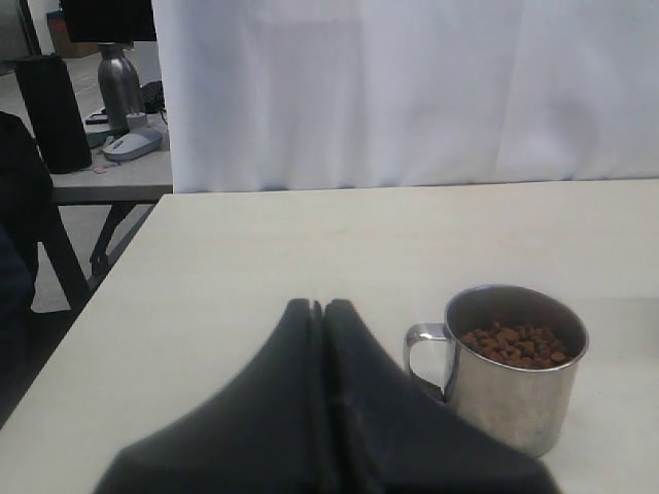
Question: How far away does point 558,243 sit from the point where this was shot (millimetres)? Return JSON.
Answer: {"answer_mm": 541}

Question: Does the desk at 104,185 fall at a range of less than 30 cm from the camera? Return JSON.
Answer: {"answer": false}

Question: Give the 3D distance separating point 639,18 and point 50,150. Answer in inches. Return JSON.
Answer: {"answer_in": 31.3}

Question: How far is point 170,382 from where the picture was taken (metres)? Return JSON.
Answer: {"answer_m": 0.383}

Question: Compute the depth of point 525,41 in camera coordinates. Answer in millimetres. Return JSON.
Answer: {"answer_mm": 595}

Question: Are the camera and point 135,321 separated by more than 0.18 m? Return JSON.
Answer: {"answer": true}

